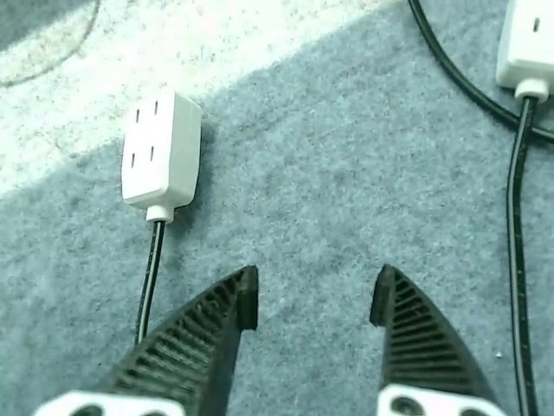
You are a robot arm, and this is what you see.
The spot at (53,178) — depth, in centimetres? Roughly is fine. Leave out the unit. 19
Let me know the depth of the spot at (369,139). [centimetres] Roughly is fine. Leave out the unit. 17
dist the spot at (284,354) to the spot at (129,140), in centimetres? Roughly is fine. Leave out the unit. 11
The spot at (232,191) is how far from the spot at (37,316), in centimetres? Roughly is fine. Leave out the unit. 10
